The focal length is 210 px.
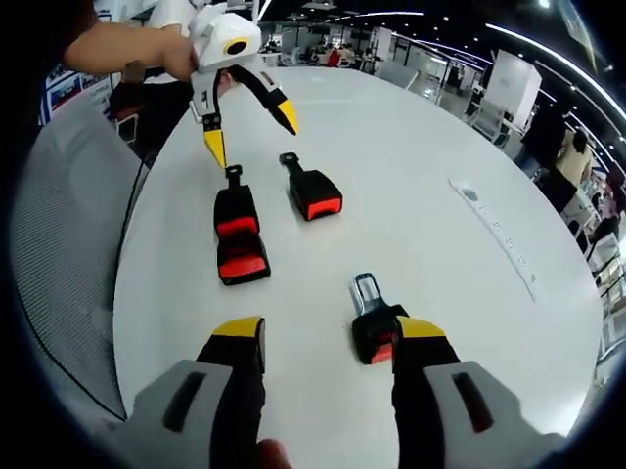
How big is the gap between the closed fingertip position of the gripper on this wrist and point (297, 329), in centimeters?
6.0

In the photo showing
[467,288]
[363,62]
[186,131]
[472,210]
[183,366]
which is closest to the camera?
[183,366]

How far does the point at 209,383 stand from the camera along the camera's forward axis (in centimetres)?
4.9

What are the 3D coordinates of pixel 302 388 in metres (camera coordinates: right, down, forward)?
(-0.015, 0.131, 0.138)

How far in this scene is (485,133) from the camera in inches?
90.68

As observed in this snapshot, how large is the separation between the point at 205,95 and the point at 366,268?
278 millimetres

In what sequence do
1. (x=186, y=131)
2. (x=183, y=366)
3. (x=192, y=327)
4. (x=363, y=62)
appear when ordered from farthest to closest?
(x=363, y=62) → (x=186, y=131) → (x=192, y=327) → (x=183, y=366)

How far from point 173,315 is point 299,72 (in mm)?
1340

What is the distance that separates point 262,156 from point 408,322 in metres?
0.341

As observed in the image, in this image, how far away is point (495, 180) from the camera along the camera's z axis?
42.6cm

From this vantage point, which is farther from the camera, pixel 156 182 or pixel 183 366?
pixel 156 182

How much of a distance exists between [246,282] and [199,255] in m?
0.071

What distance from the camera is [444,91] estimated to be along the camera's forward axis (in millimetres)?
3486

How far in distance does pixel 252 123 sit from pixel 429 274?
1.601 feet

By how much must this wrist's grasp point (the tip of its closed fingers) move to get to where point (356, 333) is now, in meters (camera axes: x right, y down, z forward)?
(0.027, 0.026, 0.038)

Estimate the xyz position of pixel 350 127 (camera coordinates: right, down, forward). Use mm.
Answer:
(71, -250, 444)

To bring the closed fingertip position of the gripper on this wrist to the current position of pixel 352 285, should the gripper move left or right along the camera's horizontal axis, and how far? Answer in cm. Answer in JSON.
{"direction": "right", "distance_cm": 2.9}

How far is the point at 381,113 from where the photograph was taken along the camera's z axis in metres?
0.553

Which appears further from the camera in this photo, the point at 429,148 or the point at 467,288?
the point at 429,148

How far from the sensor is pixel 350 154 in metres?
0.365

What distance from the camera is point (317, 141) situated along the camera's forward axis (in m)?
0.388

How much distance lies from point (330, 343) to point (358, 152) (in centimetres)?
33.2

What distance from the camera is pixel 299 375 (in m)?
0.146

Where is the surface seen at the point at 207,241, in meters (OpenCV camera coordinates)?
(-0.135, 0.011, 0.222)

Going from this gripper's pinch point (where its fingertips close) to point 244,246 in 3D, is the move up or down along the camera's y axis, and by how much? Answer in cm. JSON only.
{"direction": "up", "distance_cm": 4.8}

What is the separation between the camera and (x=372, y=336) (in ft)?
0.495
